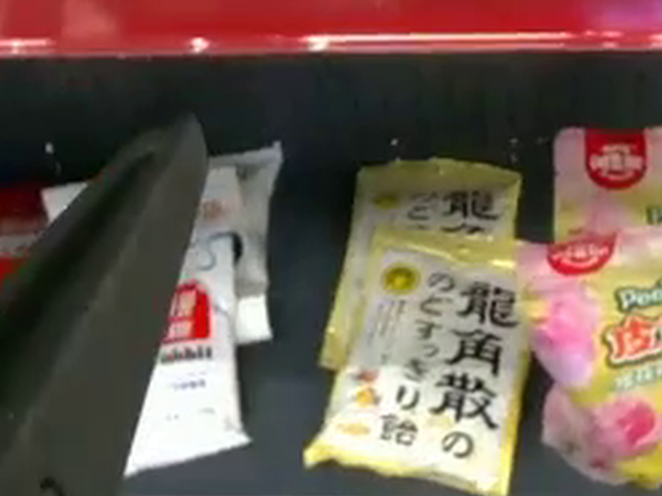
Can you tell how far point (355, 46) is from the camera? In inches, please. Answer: 9.4in
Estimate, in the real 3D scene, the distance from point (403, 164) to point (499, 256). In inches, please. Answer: 5.2in
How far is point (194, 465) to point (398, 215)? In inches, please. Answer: 9.0in
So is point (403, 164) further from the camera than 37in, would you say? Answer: nope
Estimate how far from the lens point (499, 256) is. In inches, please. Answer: 25.3in
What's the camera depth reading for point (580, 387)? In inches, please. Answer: 19.0in
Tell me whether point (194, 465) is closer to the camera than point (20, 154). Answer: yep
